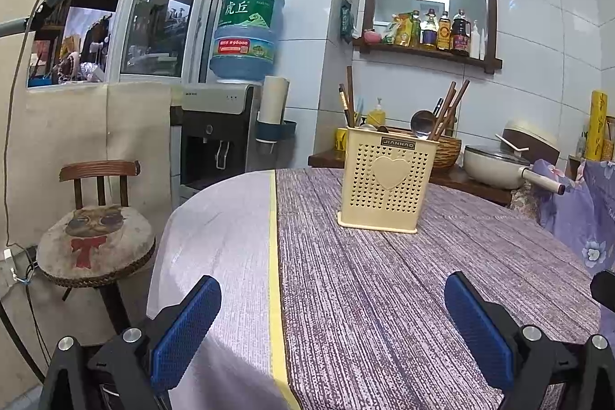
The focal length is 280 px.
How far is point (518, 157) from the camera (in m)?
0.89
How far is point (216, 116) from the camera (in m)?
0.90
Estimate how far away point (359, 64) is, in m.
1.35
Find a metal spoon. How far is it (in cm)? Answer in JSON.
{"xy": [424, 120], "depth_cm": 43.3}
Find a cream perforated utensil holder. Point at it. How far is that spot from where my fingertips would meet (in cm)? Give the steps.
Where the fingertips would meet: pixel (332, 269), depth ≈ 13.1 cm
Cream perforated utensil holder: pixel (386, 167), depth ≈ 41.0 cm
Ahead = object depth − fingertip depth = 41.0 − 13.1 = 27.9 cm
Right of the fingertips ≈ 8.0 cm
Down from the fingertips ≈ -7.8 cm
Straight-line distance = √(ahead² + right² + down²) = √(27.9² + 8.0² + (-7.8)²) = 30.1 cm
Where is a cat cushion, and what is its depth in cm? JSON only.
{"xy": [96, 245], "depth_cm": 41.4}
